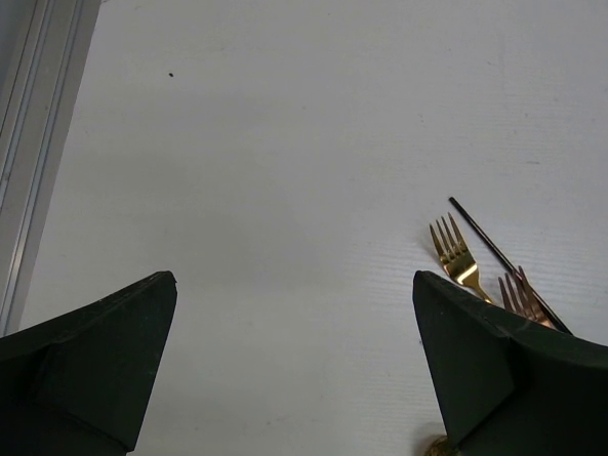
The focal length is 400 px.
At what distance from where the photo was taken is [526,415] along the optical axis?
73 mm

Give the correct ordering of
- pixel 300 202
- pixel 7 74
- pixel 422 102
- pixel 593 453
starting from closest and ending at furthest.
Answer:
1. pixel 593 453
2. pixel 300 202
3. pixel 422 102
4. pixel 7 74

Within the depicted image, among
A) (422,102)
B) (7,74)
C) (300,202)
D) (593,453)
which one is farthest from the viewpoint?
(7,74)

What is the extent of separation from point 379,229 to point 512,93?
0.170m

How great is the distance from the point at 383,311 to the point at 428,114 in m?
0.171

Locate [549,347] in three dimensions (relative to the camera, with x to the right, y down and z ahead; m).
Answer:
(0.046, 0.023, 0.075)

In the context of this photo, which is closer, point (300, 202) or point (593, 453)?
point (593, 453)

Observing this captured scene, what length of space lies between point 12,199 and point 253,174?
0.219 meters

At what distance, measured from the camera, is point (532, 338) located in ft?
0.266

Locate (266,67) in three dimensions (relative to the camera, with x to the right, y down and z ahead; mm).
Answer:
(-34, -144, 361)

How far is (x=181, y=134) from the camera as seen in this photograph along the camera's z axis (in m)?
0.346

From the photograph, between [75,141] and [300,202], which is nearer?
[300,202]

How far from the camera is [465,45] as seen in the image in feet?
1.182

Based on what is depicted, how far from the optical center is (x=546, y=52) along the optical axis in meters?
0.355

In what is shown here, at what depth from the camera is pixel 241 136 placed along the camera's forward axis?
0.343 metres

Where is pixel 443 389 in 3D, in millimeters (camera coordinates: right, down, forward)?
(42, 48, 117)

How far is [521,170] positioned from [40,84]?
445 mm

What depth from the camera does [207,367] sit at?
0.292 meters

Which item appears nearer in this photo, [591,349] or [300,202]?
[591,349]

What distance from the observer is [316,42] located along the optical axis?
1.202 feet

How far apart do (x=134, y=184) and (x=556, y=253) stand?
1.120 feet

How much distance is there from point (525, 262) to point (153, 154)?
1.028 feet

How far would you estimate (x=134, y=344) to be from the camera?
117mm
